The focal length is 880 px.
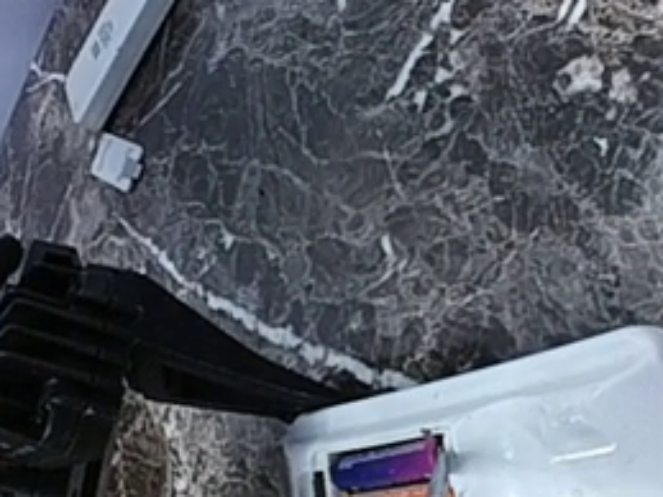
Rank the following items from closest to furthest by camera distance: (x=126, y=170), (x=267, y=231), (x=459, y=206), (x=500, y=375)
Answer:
(x=500, y=375), (x=459, y=206), (x=267, y=231), (x=126, y=170)

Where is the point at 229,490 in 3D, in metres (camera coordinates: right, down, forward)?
(-0.038, 0.088, 0.312)

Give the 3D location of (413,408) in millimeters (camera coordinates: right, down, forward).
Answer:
(20, 41, 219)

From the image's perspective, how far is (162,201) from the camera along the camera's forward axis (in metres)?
0.41

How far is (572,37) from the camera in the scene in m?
0.23

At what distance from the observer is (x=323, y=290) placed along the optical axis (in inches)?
11.64

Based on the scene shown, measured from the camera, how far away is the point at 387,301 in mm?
270

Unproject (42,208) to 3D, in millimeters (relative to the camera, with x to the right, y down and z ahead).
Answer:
(-182, -22, 533)

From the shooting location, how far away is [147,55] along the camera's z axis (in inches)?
18.12

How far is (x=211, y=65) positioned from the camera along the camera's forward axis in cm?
39.9

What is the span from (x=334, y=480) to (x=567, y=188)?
3.99 inches

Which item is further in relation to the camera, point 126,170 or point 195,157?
point 126,170

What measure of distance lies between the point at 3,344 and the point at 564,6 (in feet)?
0.58

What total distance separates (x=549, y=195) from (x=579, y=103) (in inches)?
1.04

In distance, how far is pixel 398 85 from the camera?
289mm

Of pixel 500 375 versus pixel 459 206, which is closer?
pixel 500 375

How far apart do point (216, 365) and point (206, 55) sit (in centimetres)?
20.5

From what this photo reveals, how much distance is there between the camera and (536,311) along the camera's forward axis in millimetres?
225

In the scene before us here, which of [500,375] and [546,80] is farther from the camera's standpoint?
[546,80]

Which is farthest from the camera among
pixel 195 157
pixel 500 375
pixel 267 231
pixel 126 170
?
pixel 126 170

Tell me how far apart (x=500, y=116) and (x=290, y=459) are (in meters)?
0.12

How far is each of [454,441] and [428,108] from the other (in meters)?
0.11

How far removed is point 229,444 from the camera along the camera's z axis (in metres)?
0.32
